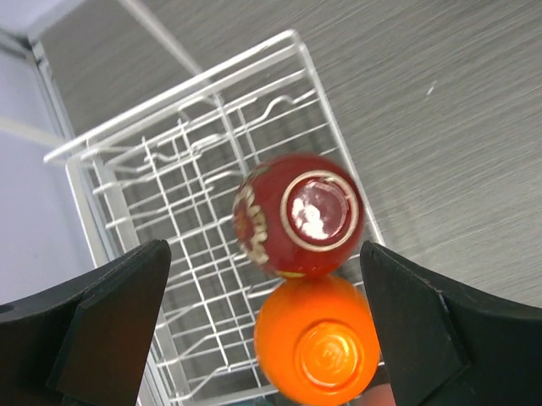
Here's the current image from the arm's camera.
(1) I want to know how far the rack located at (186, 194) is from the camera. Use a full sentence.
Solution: The distance from the camera to the rack located at (186, 194) is 15.0 in.
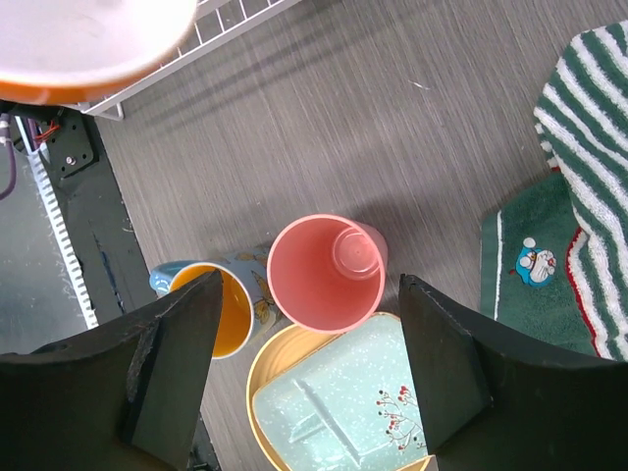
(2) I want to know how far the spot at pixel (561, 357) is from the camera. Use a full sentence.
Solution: The distance from the camera to the spot at pixel (561, 357) is 2.7 in.
